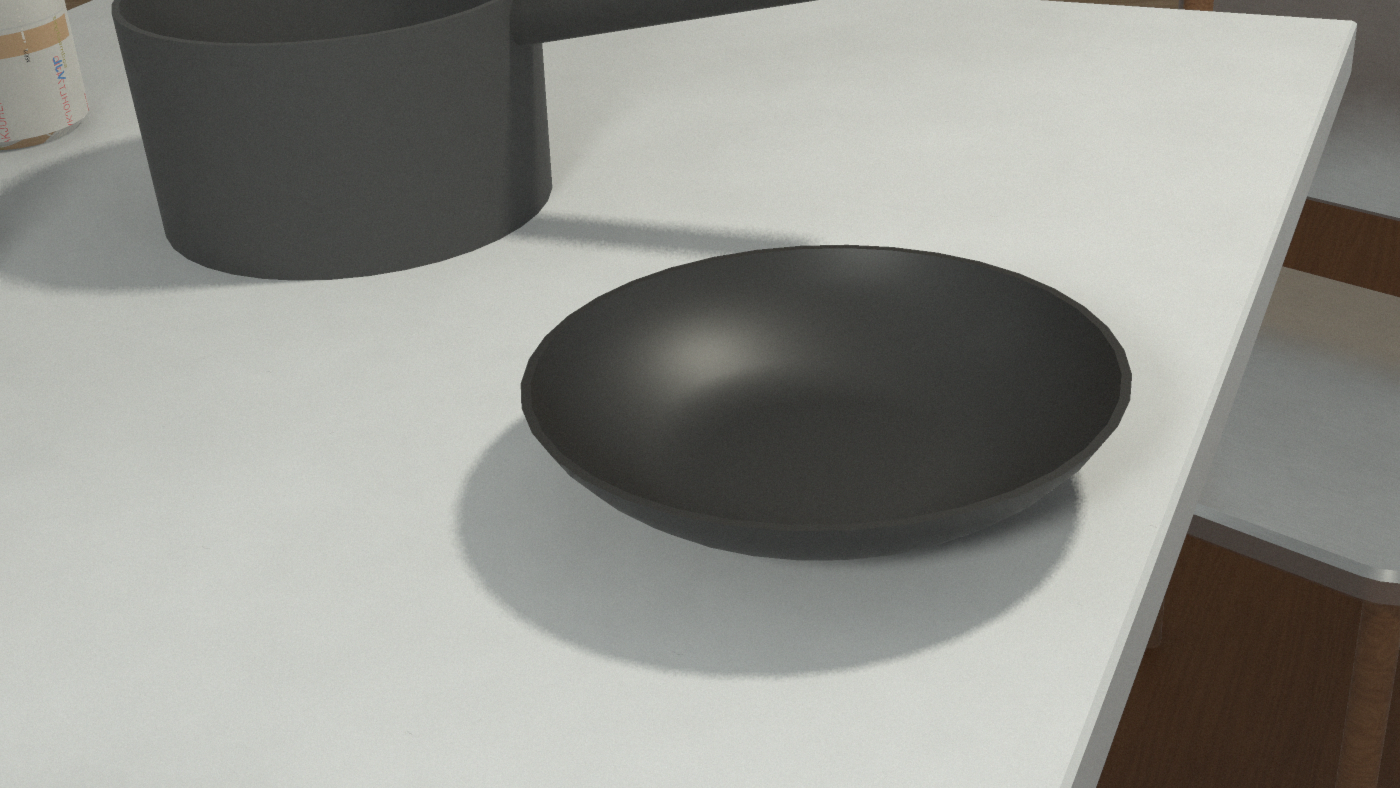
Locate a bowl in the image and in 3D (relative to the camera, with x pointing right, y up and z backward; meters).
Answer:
(826,398), at (0.041, -0.001, -0.577)

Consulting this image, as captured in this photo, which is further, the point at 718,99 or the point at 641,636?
the point at 718,99

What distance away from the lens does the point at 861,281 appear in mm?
600

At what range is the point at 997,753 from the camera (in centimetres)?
42.5

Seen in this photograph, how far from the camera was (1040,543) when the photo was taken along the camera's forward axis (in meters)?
0.503

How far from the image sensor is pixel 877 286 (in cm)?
59.9

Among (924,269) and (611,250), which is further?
(611,250)

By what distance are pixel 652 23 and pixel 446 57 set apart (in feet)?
0.259

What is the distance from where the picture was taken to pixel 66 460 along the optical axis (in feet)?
1.889

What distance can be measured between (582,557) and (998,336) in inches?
6.26

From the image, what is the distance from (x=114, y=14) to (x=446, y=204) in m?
0.149

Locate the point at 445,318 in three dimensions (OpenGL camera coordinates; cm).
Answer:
(-9.4, 2.8, -65.5)

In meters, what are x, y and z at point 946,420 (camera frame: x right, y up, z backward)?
(0.078, -0.008, -0.560)

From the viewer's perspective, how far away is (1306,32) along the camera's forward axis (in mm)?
897

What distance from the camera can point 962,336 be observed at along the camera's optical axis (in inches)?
22.86

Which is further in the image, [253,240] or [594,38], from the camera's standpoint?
[594,38]

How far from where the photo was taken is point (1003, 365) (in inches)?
22.29

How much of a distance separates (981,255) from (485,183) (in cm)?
19.6
